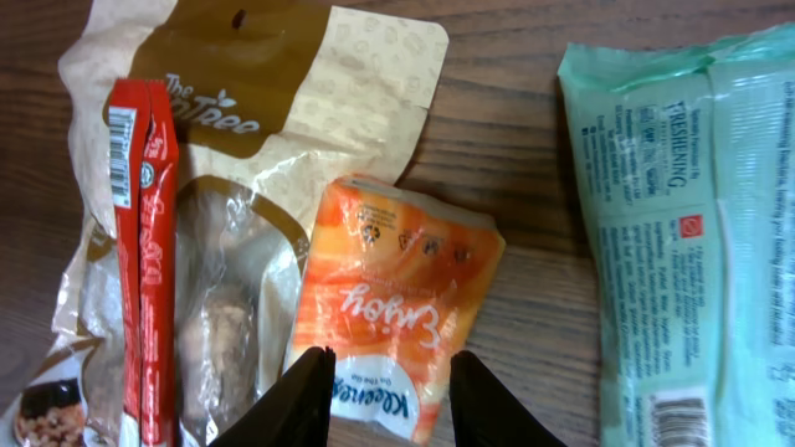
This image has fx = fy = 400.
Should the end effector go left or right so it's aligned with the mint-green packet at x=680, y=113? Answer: Right.
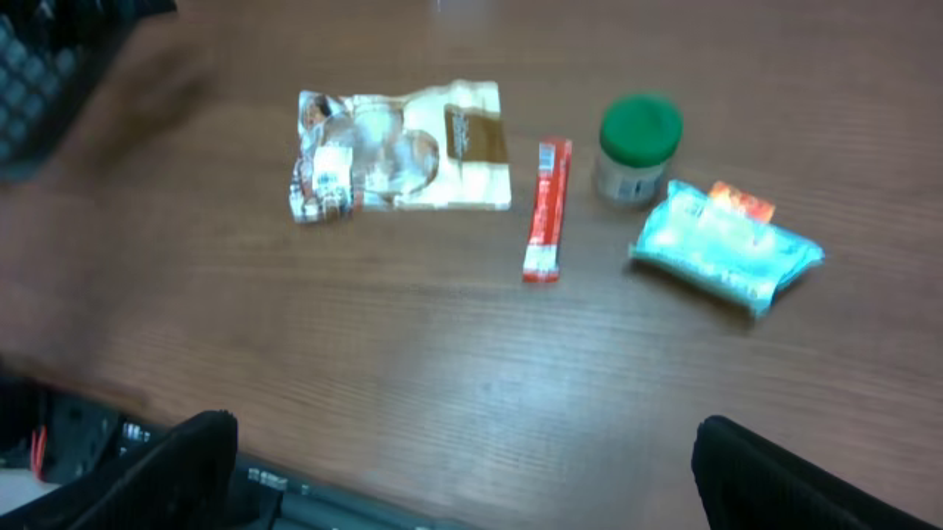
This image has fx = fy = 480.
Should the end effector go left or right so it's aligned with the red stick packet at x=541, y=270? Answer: Right.
